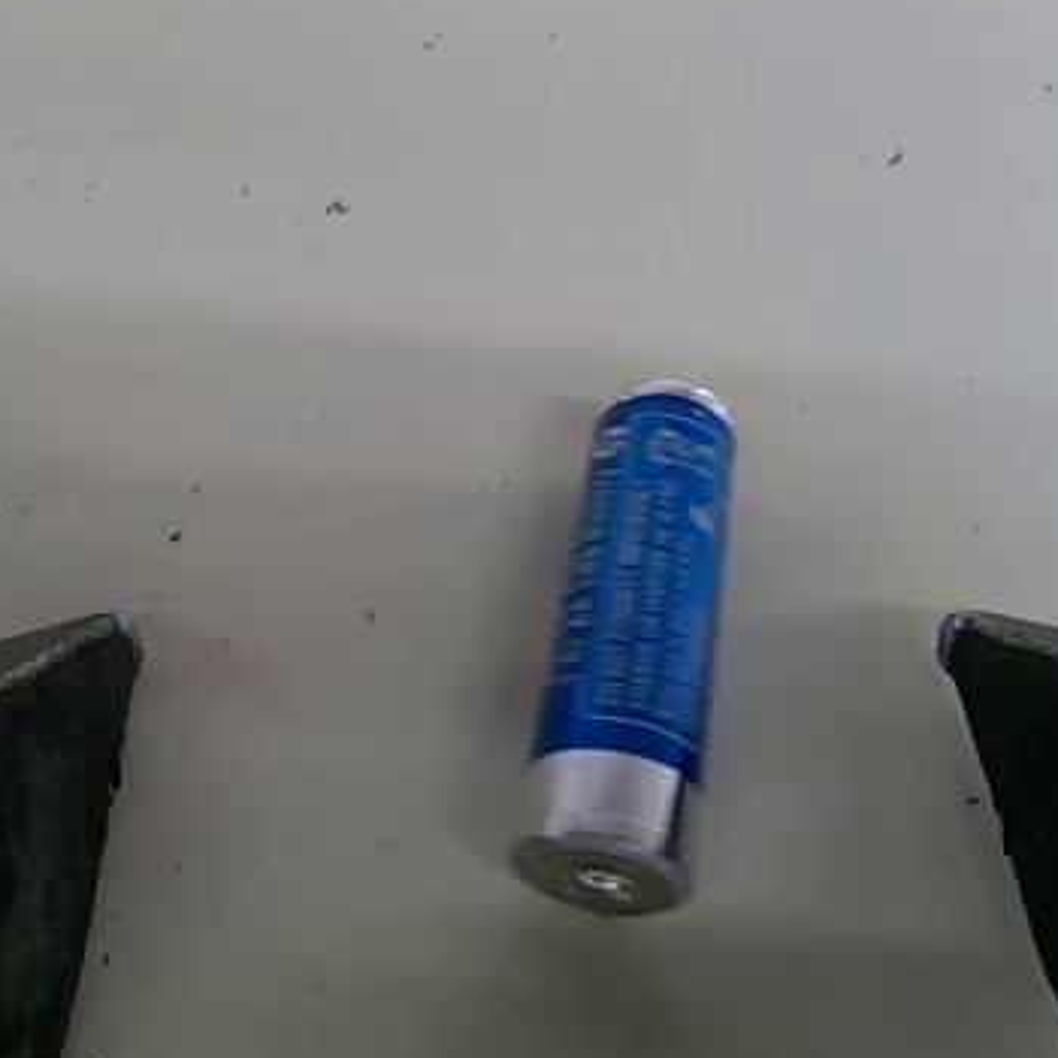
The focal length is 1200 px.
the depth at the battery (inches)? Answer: 3.9
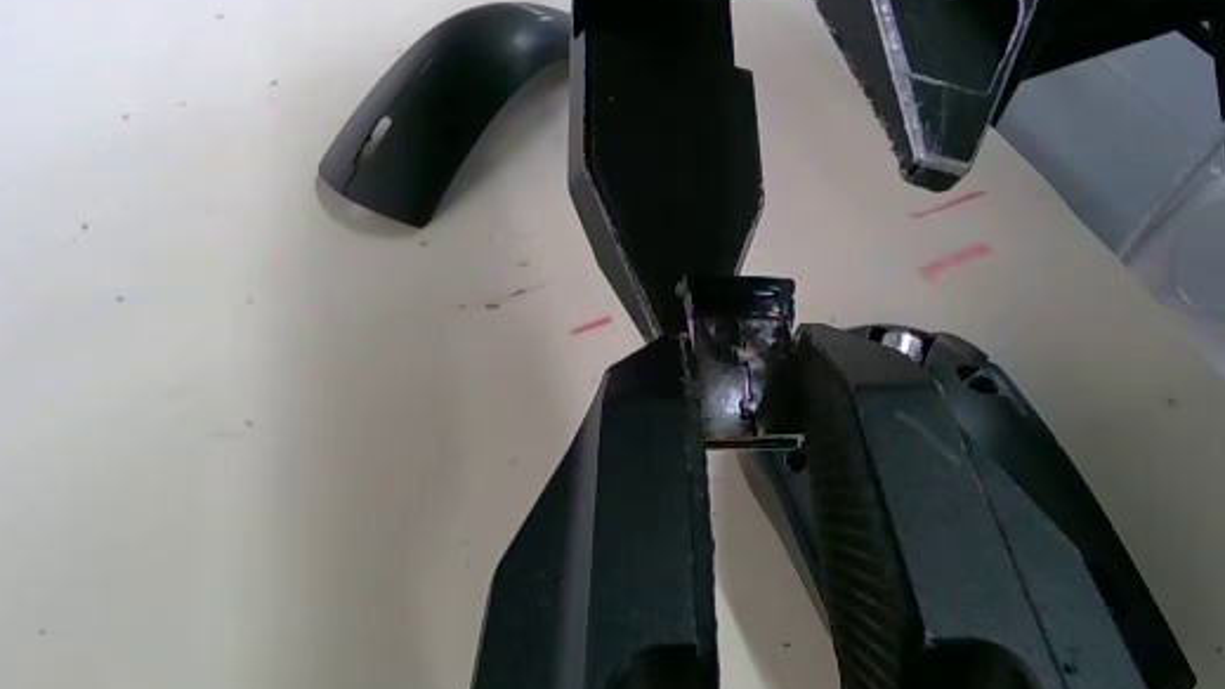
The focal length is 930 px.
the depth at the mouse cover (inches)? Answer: 12.0
